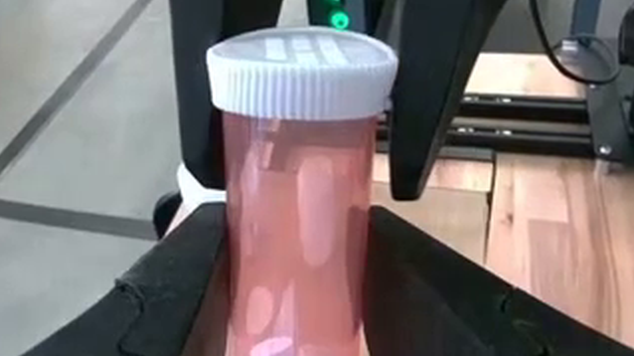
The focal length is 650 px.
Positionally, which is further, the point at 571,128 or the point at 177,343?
the point at 571,128

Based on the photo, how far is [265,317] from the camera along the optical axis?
98 mm

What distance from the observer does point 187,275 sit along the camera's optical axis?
0.08m

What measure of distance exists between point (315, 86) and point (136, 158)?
2.06 meters

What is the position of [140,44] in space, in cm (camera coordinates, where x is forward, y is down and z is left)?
(262.6, -56.2, 75.0)

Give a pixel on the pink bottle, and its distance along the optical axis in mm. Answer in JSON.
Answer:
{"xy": [299, 261], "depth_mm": 94}

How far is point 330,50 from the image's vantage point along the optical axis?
9.1 cm

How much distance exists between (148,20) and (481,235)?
2.63 meters

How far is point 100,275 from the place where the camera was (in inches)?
67.04

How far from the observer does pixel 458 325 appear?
0.07 meters

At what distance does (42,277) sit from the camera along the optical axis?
67.23 inches

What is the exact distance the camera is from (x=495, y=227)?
23.54 inches

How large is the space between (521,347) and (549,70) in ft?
2.42

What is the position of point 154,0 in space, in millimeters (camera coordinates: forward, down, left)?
(2923, -834, 771)

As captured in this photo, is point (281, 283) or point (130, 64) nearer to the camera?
point (281, 283)

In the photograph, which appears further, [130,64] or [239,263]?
[130,64]

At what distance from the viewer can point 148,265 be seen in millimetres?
79
